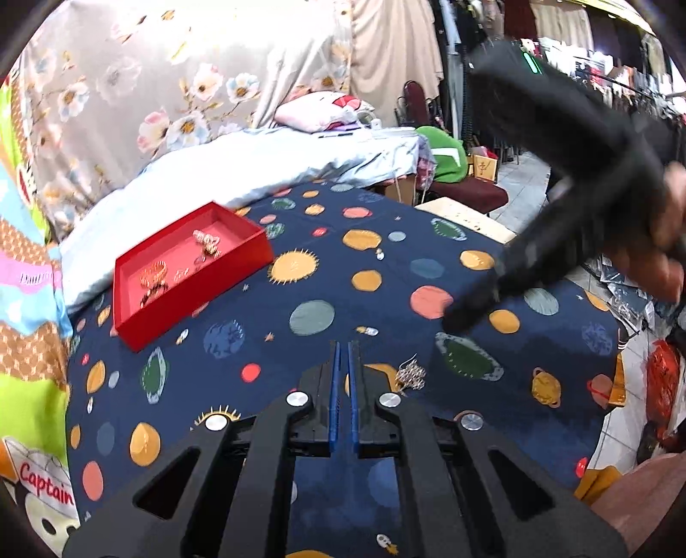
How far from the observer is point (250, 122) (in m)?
1.126

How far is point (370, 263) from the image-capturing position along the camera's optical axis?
33.8 centimetres

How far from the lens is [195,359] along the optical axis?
0.809ft

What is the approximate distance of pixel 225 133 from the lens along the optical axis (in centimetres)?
108.4

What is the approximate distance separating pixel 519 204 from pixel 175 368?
278.0 cm

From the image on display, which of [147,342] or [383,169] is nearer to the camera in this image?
[147,342]

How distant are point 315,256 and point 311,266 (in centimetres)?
2.3

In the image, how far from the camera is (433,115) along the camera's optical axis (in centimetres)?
128.1

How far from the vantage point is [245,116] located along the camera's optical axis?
1.085 meters

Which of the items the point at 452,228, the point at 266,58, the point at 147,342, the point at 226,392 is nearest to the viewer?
the point at 226,392

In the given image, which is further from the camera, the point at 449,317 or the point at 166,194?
the point at 166,194

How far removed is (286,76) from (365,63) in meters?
0.440

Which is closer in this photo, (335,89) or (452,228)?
(452,228)

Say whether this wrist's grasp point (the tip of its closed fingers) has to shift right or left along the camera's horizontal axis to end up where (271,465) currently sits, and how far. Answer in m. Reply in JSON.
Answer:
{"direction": "left", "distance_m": 0.018}

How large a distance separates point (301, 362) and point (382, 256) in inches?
7.03

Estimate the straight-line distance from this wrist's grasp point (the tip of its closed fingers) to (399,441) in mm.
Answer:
69

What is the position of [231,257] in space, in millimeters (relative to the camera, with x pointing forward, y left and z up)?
(313, 142, 28)

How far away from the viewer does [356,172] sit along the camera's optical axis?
68.5 centimetres

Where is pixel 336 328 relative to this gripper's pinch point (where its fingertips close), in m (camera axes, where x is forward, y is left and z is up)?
(0.134, 0.006, -0.015)

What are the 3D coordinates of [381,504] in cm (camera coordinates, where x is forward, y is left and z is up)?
(13.4, -2.7, -15.9)

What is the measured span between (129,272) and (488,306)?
22.06 inches

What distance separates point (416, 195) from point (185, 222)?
0.815 meters

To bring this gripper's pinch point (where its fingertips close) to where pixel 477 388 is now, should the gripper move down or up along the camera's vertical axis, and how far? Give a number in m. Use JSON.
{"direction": "down", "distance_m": 0.060}

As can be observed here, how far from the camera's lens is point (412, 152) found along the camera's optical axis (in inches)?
32.31

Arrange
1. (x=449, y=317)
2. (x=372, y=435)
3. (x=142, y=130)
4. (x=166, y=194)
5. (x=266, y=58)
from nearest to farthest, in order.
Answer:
(x=372, y=435) → (x=449, y=317) → (x=166, y=194) → (x=142, y=130) → (x=266, y=58)

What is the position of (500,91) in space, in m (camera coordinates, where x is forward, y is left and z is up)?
(0.085, -0.075, 0.089)

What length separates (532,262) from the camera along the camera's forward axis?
84 mm
